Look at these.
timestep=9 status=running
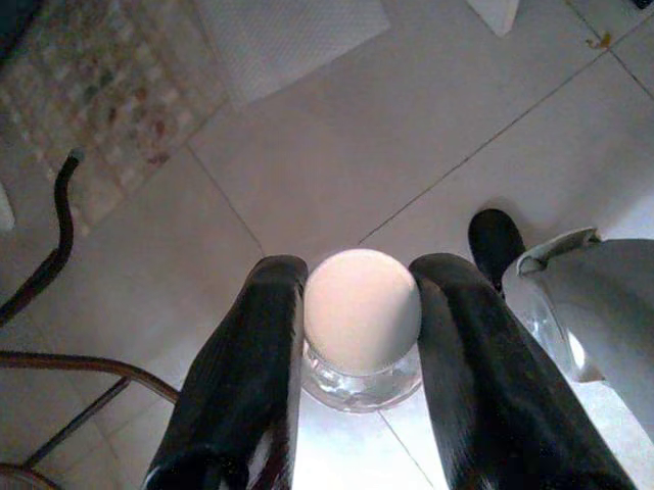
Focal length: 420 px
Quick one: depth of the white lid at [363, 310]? 0.086 meters
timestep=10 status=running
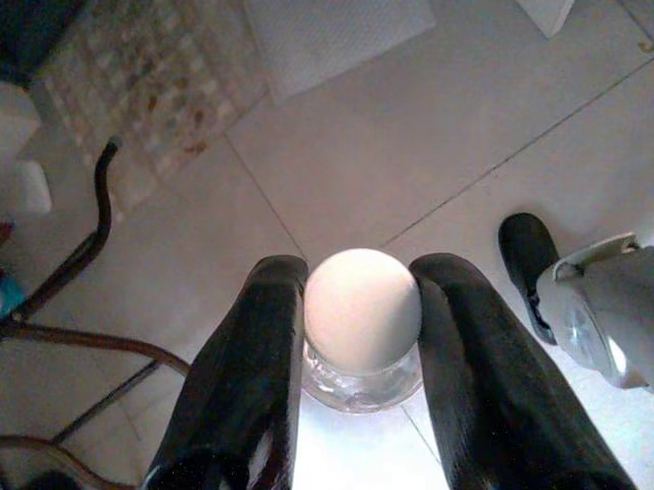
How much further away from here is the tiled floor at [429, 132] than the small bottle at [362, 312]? 0.546 meters
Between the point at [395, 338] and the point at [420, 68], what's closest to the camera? the point at [395, 338]
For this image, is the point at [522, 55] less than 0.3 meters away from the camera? no
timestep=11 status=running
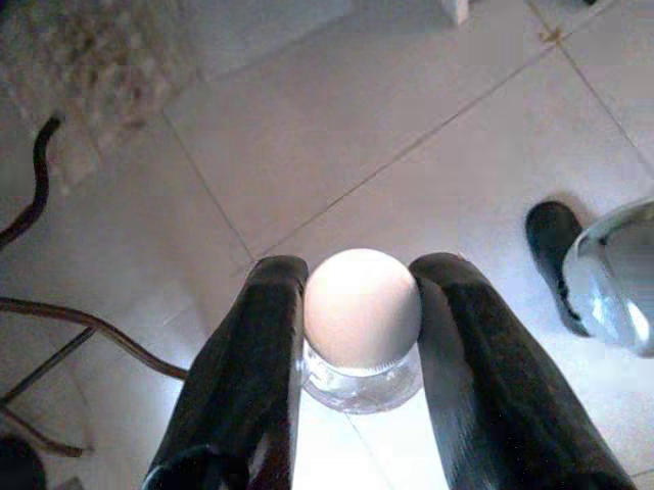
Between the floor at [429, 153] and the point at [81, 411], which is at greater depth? the point at [81, 411]
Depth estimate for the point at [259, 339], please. 0.064 meters
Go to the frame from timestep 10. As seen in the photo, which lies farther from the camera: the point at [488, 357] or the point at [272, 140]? the point at [272, 140]
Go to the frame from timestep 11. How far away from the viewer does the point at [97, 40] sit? 0.810 meters
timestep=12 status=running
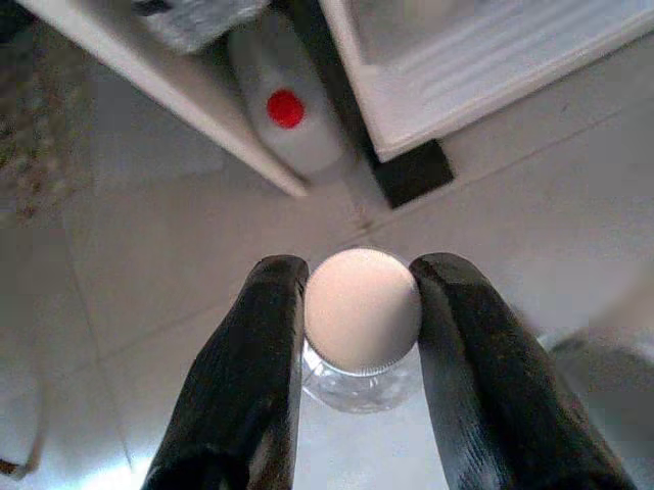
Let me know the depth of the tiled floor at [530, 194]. 0.622 meters
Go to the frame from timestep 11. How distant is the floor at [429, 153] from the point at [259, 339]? 0.598 meters
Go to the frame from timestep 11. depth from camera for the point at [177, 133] 0.775 meters
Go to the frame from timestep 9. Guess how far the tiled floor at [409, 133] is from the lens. 0.623 meters
